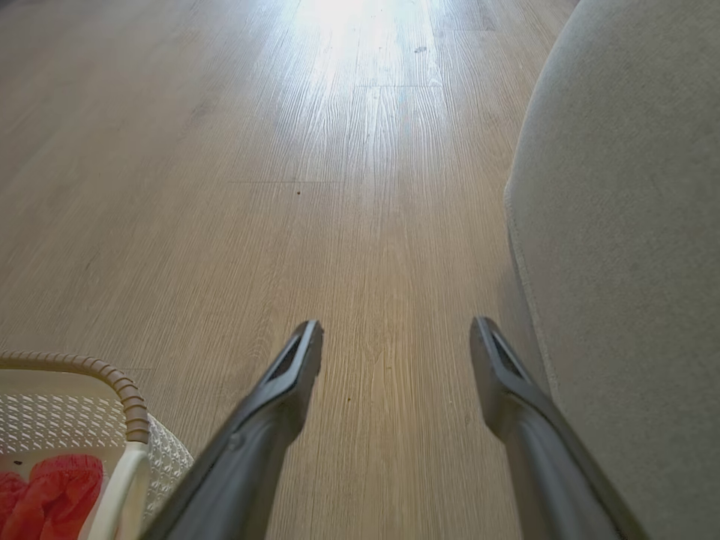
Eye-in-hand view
Tell me the distance from the viewpoint to the spot at pixel (x=556, y=87). (Unit: centimeters) Leave out the unit.
25.0
Tell me the distance from the viewpoint to the grey seat at (x=701, y=263). (Unit: centimeters) Leave out the unit.
13.3
Give me the depth of the spot at pixel (x=4, y=154). (Unit: centimeters) Leave out the unit.
68.3
I want to know how far the spot at pixel (x=474, y=68) is from the camera. (Unit: centimeters) Leave out the unit.
76.4
Depth to the spot at pixel (x=100, y=322), please. (Unit: centimeters) Leave out the unit.
45.2
What's the distance between the grey seat at (x=701, y=263) and the spot at pixel (x=495, y=48), in centimeters? Leave out the unit.
86.6
Is the spot at pixel (x=495, y=48) nearer to the camera than the spot at pixel (x=443, y=134), or the other way round?
spot at pixel (x=443, y=134)
Work out how far the spot at pixel (x=191, y=123) is from the camera's viewpoint. (Unit: centimeters) Leave out the unit.
70.2
